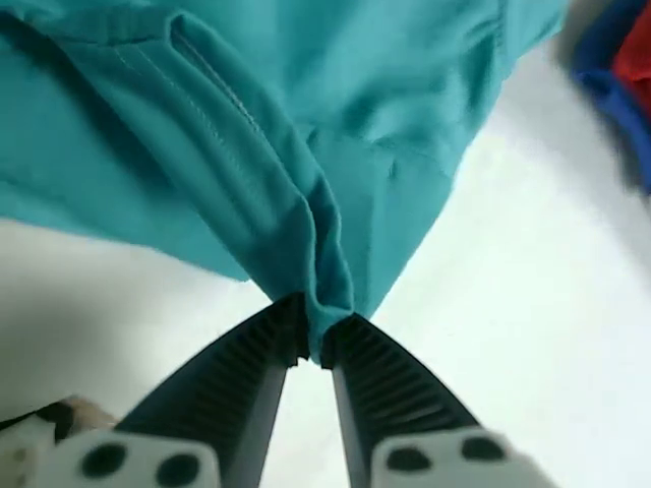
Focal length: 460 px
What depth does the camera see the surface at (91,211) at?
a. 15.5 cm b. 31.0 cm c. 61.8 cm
a. 15.5 cm
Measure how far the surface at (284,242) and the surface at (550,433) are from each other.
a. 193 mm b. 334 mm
a. 193 mm
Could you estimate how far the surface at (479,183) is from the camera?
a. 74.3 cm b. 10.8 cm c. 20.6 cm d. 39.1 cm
c. 20.6 cm
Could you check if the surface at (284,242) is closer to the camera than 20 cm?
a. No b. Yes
b. Yes
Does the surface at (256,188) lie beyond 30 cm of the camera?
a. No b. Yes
a. No
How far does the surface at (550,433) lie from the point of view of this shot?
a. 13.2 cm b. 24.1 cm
b. 24.1 cm
